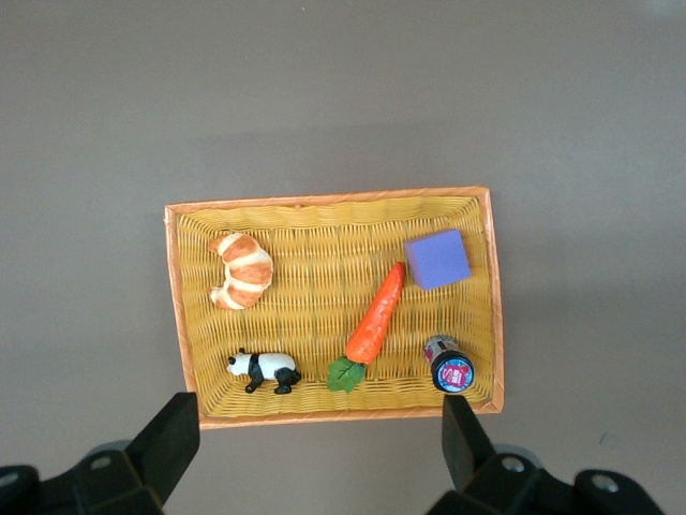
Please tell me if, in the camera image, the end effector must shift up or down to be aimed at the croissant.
up
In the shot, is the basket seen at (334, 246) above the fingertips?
yes
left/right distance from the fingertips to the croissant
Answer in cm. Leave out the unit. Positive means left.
11.1
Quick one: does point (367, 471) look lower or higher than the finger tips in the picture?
lower
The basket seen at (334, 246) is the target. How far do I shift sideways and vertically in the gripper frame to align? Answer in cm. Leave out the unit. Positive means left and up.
0.6, 4.8
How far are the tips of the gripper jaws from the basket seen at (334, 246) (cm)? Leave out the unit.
40.6
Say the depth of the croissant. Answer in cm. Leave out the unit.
51.5
